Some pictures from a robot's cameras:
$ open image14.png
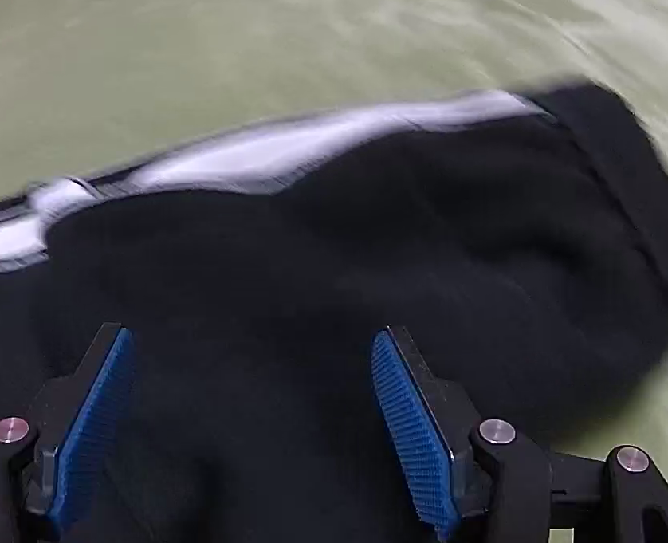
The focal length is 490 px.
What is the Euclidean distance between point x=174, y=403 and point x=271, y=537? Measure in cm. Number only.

6.0

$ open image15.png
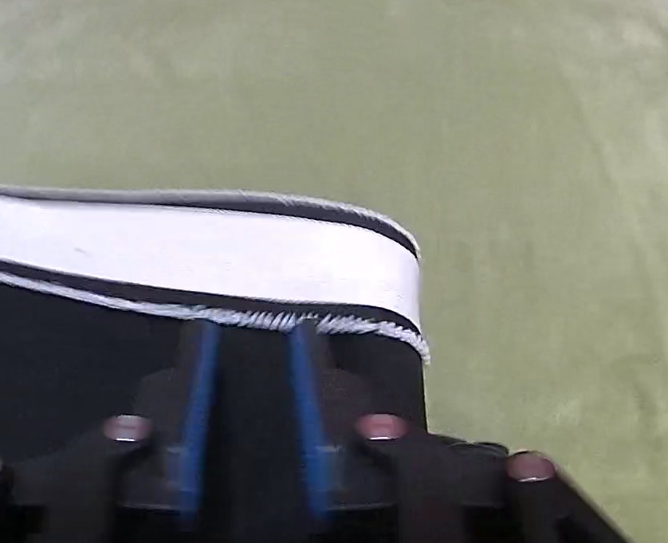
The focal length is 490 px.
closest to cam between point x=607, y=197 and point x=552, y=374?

point x=552, y=374

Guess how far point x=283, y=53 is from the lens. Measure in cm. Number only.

39.0

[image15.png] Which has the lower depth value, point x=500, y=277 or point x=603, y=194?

point x=500, y=277

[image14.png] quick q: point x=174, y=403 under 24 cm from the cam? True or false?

True.

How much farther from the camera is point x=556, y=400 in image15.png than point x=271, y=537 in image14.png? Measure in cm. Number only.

5.4

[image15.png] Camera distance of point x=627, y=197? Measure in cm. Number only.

27.6

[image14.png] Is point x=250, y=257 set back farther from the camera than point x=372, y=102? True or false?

False.

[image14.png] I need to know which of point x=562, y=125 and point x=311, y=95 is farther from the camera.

point x=311, y=95

